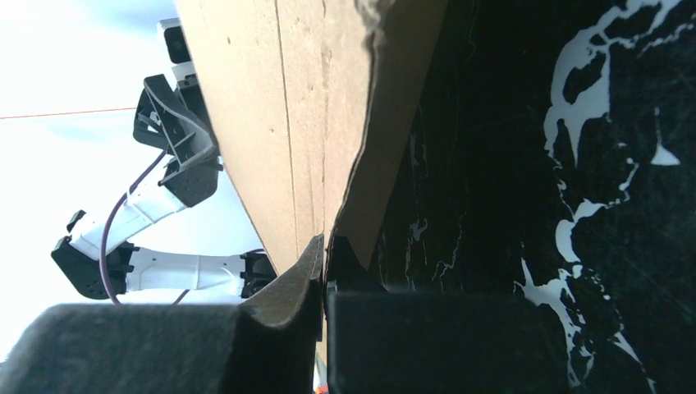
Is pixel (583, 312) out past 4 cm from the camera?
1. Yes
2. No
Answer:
1
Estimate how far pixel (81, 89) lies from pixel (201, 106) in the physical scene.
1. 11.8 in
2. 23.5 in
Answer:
2
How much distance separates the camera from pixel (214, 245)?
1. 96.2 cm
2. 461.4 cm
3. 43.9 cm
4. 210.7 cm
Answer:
1
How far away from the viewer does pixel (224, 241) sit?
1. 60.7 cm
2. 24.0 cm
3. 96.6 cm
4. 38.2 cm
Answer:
3
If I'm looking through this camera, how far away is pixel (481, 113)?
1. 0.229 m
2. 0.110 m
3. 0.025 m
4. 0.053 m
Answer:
2
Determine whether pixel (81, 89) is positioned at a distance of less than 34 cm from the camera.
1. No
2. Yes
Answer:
1
